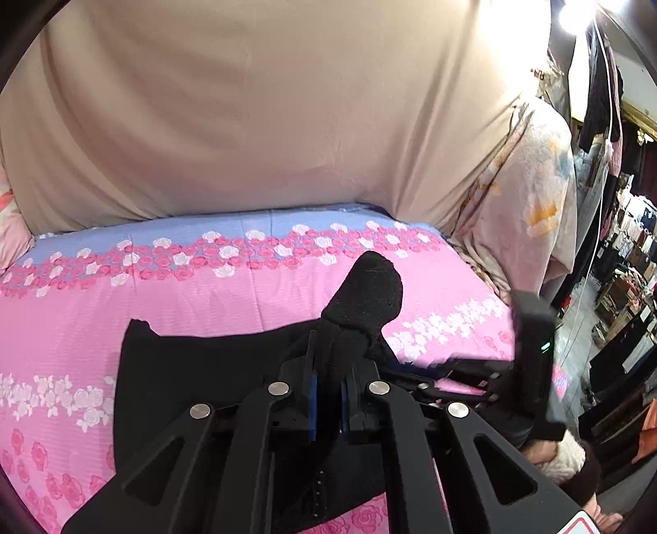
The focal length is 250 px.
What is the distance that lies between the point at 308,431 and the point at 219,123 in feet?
1.45

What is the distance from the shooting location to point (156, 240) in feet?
1.38

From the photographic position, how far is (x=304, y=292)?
1.328 ft

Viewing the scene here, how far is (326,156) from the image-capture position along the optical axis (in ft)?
1.55

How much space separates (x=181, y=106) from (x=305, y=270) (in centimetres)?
36.5

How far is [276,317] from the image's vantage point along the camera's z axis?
351mm

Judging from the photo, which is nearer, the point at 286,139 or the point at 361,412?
the point at 361,412

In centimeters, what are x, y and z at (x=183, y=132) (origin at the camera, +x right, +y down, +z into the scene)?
(-24.4, -24.0, 32.3)

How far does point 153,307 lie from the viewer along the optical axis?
11.98 inches

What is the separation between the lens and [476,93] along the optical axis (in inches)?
16.87

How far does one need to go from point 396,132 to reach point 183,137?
436 millimetres

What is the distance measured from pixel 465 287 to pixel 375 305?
19.95 inches

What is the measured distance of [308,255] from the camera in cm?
48.8

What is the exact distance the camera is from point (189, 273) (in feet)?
1.24

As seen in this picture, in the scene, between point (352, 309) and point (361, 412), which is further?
point (352, 309)

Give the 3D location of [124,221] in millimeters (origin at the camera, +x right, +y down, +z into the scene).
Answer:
(-468, -126, 429)

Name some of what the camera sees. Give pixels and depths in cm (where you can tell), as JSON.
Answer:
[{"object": "pink floral bedspread", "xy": [205, 299], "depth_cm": 34.5}, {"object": "black pants", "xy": [185, 382]}]

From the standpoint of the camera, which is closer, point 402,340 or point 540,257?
point 402,340
